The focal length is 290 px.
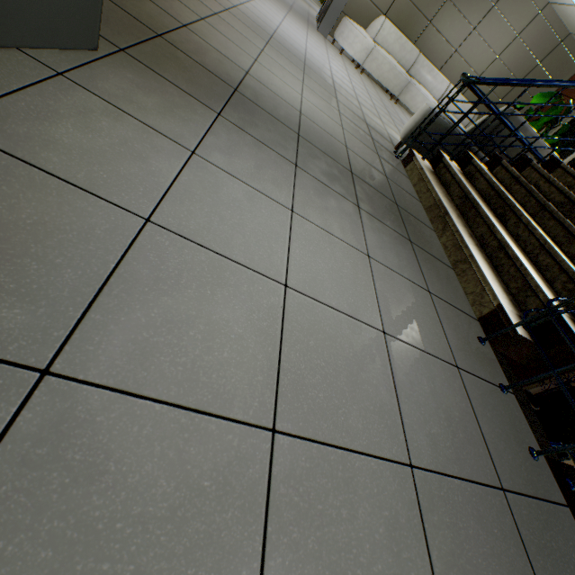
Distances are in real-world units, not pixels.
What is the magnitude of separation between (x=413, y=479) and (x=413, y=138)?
3631 mm

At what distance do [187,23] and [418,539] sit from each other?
315cm

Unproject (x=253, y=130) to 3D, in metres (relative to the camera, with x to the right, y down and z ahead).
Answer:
(-0.20, -0.93, 1.70)

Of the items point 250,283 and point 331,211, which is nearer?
point 250,283

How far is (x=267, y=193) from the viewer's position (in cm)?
137

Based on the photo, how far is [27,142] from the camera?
0.81 m

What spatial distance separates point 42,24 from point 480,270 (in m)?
2.57

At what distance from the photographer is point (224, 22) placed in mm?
2728

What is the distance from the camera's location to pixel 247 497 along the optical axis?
2.00ft

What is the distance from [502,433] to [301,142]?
79.8 inches

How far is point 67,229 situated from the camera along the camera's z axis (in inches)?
28.6

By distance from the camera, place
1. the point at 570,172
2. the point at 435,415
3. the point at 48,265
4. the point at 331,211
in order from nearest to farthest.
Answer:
1. the point at 48,265
2. the point at 435,415
3. the point at 331,211
4. the point at 570,172

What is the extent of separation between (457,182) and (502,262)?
1.18 metres

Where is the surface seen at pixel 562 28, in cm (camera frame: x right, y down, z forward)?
(669, -629, 698)

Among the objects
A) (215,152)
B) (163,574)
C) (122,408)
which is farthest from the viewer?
(215,152)

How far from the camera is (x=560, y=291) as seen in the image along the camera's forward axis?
2107 millimetres

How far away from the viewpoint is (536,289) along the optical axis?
1.95 meters

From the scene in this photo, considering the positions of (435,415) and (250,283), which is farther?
(435,415)

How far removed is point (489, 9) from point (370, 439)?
1028cm

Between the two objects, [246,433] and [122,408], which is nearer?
[122,408]

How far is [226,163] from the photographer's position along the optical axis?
1.32m

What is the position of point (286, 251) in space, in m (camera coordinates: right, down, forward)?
(0.00, -0.15, 1.19)

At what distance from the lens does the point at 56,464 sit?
19.0 inches
